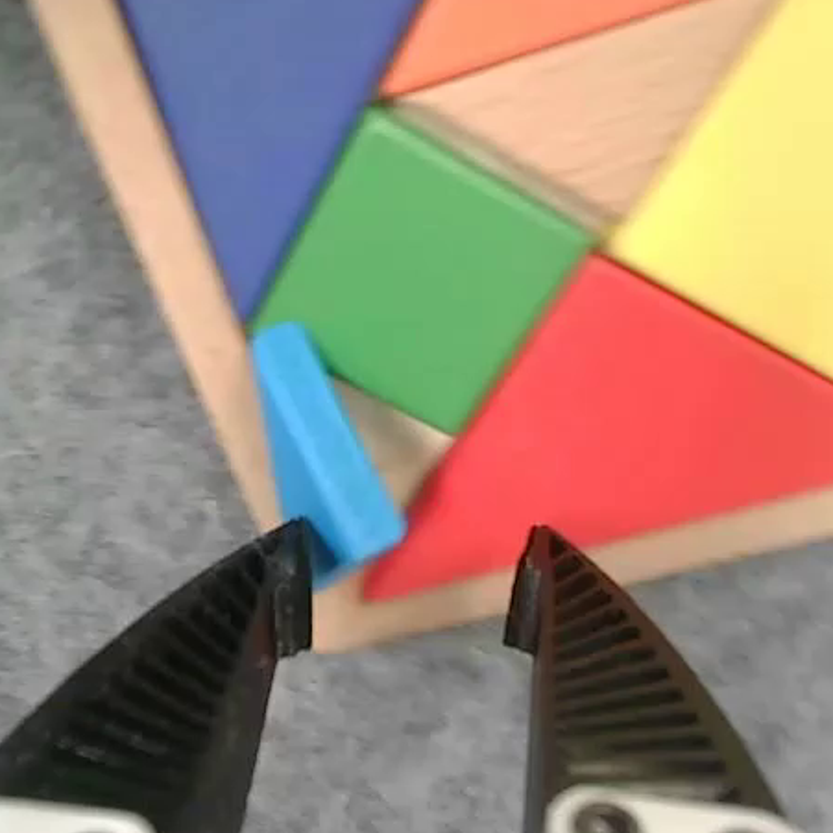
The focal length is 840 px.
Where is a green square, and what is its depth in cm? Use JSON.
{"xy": [420, 274], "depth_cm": 11.6}
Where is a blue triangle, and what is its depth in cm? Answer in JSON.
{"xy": [329, 482], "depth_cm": 11.0}
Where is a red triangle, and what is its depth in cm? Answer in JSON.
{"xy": [636, 418], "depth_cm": 12.8}
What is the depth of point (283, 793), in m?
0.18
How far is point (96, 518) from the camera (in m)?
0.15
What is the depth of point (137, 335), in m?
0.13
